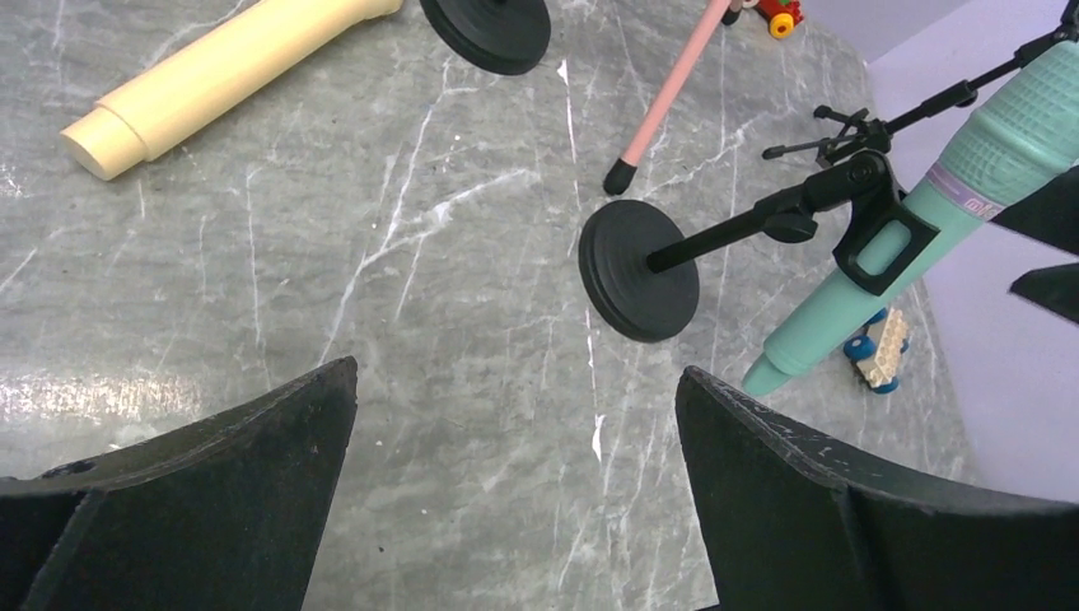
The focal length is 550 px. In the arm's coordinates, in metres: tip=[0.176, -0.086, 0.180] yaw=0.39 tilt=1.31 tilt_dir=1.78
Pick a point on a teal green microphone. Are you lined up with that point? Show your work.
Teal green microphone: at (1013, 149)
Going straight down, the gripper lands at: (338, 440)
Error right in the picture ~ 0.198 m
Error up in the picture ~ 0.113 m
Picture right, in the arm's axes = (cos(yaw), sin(yaw)) = (cos(0.39), sin(0.39)) = (0.925, 0.380)
Picture up, in the arm's axes = (-sin(yaw), cos(yaw)) = (-0.380, 0.925)
Move = error right * picture right + error up * picture up = 0.198 * (0.925, 0.380) + 0.113 * (-0.380, 0.925) = (0.140, 0.180) m
New position = tip + move = (0.176, -0.086) + (0.140, 0.180) = (0.316, 0.094) m
Distance to move = sqrt(0.140**2 + 0.180**2) = 0.228 m
Lined up (within 0.02 m)? 0.228 >= 0.02, so no
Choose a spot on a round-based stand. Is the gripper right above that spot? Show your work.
Round-based stand: at (645, 299)
Going straight down, the gripper lands at: (338, 440)
Error right in the picture ~ 0.204 m
Error up in the picture ~ 0.120 m
Picture right, in the arm's axes = (cos(yaw), sin(yaw)) = (cos(0.39), sin(0.39)) = (0.925, 0.380)
Picture up, in the arm's axes = (-sin(yaw), cos(yaw)) = (-0.380, 0.925)
Move = error right * picture right + error up * picture up = 0.204 * (0.925, 0.380) + 0.120 * (-0.380, 0.925) = (0.143, 0.189) m
New position = tip + move = (0.176, -0.086) + (0.143, 0.189) = (0.319, 0.103) m
Distance to move = sqrt(0.143**2 + 0.189**2) = 0.237 m
Lined up (within 0.02 m)? 0.237 >= 0.02, so no
